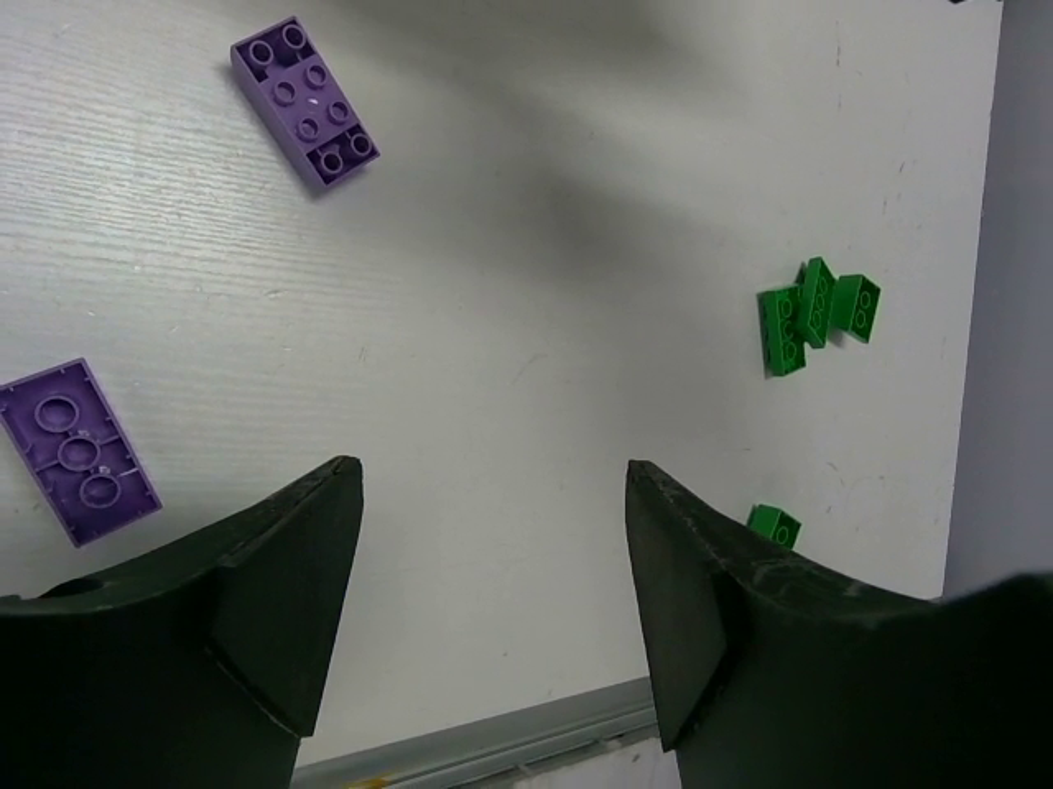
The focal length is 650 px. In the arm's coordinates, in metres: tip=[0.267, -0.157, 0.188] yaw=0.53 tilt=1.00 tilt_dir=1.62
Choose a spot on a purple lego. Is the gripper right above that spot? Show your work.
Purple lego: at (63, 428)
Where the gripper would land: (280, 423)
Gap right in the image ≈ -0.083 m
Gap up in the image ≈ 0.003 m
Image right, in the arm's axes = (cos(yaw), sin(yaw)) = (cos(0.53), sin(0.53)) = (0.863, 0.506)
Image up, in the arm's axes = (-sin(yaw), cos(yaw)) = (-0.506, 0.863)
Move = gap right × image right + gap up × image up = -0.083 × (0.863, 0.506) + 0.003 × (-0.506, 0.863) = (-0.073, -0.039) m
Goal = tip + move = (0.267, -0.157) + (-0.073, -0.039) = (0.194, -0.196) m
Length of the move = √((-0.073)² + (-0.039)²) = 0.083 m
Lined up (within 0.02 m)? 0.083 ≥ 0.02, so no
